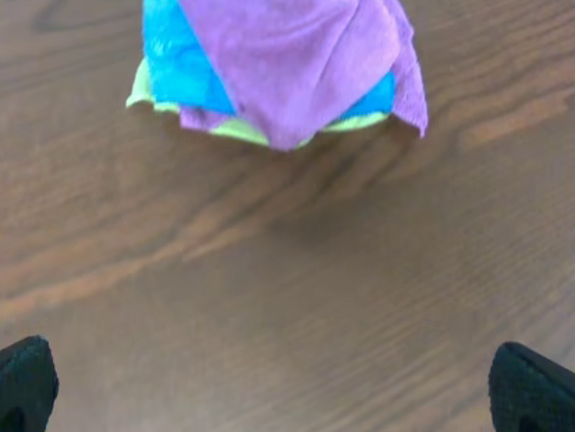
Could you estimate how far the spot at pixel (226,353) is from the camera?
0.293 m
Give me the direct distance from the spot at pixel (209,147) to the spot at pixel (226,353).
0.153 m
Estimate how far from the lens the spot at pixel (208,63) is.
0.331 m
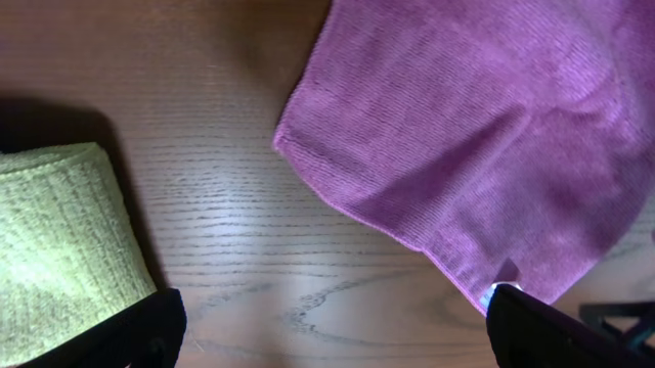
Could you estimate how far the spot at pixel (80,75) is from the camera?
0.176 m
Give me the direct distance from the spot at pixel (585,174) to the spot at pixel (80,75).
0.331 m
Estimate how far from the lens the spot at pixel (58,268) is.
0.173 m
